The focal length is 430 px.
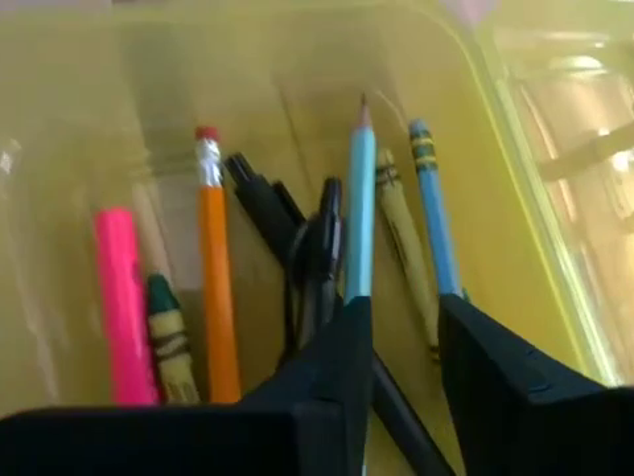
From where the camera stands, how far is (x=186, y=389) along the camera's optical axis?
114 millimetres

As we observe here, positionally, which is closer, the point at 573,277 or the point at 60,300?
the point at 60,300

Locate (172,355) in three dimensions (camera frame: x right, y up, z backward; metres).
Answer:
(-0.037, -0.031, -0.115)

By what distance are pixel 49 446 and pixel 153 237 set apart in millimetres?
96

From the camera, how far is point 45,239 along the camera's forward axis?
0.404 ft

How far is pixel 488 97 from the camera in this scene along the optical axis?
0.542 ft

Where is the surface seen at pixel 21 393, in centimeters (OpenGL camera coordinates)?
(-7.4, -3.9, -11.5)

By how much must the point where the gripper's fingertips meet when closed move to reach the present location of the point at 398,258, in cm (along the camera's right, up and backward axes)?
(0.5, 1.2, -3.4)

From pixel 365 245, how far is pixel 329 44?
83mm

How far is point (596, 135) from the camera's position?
0.568 ft

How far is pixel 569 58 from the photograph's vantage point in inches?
7.05

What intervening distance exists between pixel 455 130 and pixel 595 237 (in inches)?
2.89

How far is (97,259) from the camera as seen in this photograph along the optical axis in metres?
0.12

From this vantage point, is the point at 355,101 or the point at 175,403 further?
the point at 355,101

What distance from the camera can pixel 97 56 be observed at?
0.14 metres

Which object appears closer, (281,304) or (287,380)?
(287,380)

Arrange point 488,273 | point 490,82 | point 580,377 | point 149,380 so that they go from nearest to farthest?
point 580,377
point 149,380
point 488,273
point 490,82

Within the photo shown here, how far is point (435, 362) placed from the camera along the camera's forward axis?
135 mm

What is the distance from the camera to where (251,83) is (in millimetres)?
145

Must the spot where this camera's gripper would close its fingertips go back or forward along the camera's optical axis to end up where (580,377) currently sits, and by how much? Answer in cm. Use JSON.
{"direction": "back", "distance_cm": 4.8}

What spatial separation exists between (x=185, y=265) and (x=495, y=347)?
91mm

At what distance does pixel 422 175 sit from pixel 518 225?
1.75 inches

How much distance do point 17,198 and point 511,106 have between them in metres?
0.17

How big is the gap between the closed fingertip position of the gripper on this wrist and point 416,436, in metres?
0.04

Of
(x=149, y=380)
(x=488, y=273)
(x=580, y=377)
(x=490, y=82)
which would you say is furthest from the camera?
(x=490, y=82)

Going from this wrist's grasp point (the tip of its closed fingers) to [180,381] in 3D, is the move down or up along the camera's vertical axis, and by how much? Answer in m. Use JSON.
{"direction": "down", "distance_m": 0.018}

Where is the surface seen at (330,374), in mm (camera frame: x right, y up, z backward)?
(2, -21, -65)
